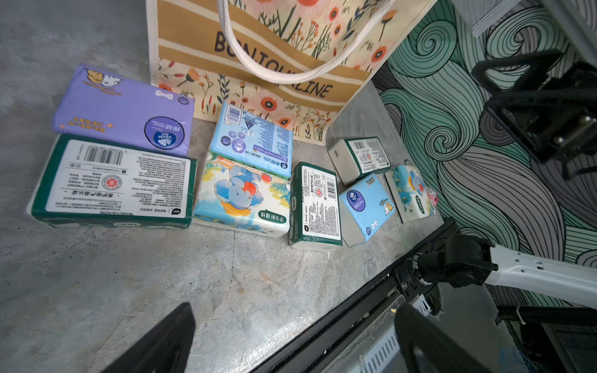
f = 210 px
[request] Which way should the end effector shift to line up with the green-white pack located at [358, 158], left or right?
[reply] Right
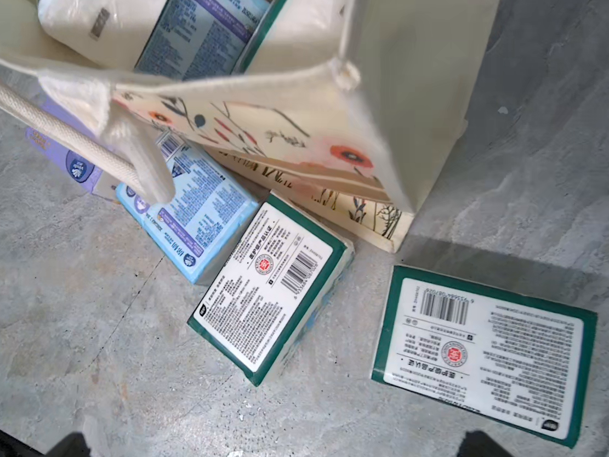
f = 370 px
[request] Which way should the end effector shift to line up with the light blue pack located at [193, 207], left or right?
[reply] Left
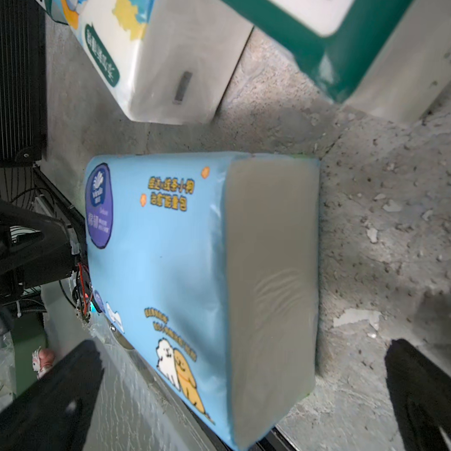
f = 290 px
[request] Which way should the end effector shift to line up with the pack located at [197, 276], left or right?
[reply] Left
